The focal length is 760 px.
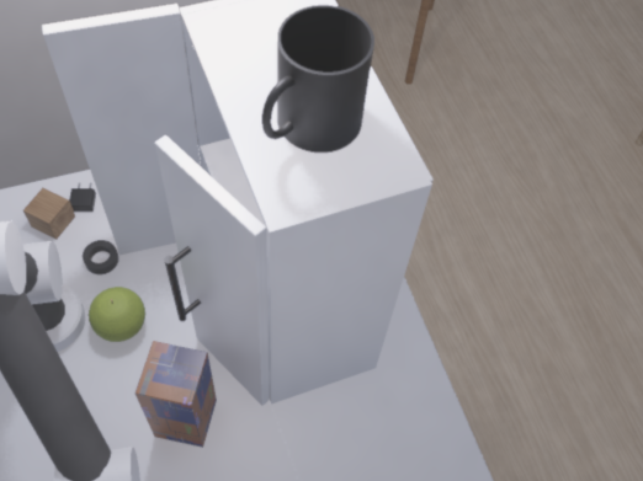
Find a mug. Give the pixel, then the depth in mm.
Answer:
(317, 96), 697 mm

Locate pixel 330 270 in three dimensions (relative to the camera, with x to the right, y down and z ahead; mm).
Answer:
(10, 32, 832)

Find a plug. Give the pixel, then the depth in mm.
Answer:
[83, 198], 1281 mm

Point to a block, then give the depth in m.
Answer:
[49,213], 1.226 m

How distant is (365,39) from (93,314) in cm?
62.9

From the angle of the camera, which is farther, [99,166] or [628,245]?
[628,245]

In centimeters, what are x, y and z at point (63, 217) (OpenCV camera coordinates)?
(-42.2, -3.8, 124.9)

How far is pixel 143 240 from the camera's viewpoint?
4.042 feet

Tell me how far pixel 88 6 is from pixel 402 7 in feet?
5.43

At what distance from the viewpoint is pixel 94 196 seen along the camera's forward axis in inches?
50.82

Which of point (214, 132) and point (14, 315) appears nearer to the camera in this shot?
point (14, 315)

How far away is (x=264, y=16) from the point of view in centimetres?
86.4

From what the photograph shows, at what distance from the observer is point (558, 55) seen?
273.0 centimetres

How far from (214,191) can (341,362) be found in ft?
1.45

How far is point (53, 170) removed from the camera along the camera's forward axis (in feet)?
5.68

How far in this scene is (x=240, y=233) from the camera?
0.74 meters

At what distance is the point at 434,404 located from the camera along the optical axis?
1150mm

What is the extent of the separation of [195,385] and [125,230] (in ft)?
1.13

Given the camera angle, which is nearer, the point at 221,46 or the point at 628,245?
the point at 221,46

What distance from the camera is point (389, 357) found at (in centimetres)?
118.5
